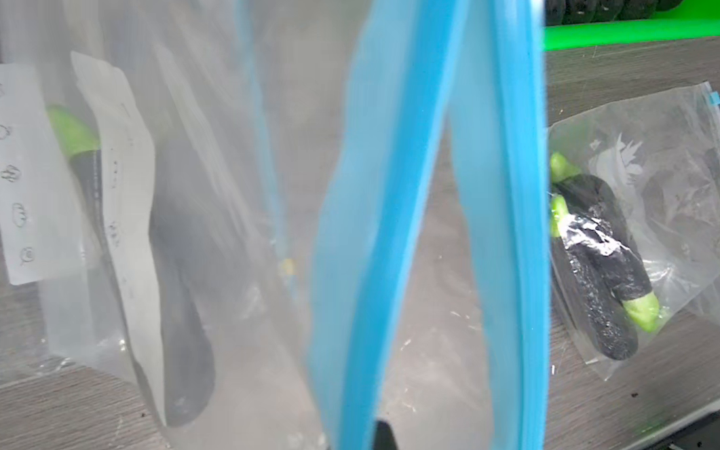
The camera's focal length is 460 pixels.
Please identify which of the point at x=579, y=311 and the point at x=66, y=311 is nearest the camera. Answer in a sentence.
From the camera's viewpoint, the closer of the point at x=579, y=311 and the point at x=66, y=311 is the point at x=66, y=311.
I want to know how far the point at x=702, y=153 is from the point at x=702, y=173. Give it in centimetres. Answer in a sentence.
The point at x=702, y=153 and the point at x=702, y=173 sit about 2.2 centimeters from each other.
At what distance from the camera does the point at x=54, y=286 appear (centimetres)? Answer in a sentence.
Looking through the camera, the point at x=54, y=286 is about 31.5 centimeters away.
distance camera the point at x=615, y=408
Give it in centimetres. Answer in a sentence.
The camera is separated from the point at x=615, y=408 by 48.6 centimeters.
